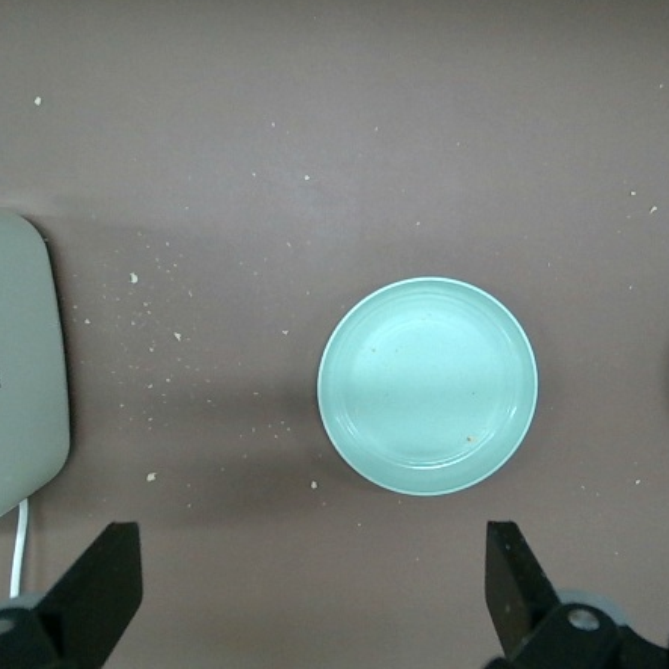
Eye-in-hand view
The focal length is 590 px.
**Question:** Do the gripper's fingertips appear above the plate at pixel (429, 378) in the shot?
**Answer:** no

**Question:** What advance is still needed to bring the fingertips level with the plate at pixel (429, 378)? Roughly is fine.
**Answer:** 38 centimetres

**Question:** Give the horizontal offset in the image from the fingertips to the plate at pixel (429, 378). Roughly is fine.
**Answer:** right: 8 centimetres

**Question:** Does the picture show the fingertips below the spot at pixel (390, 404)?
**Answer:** yes

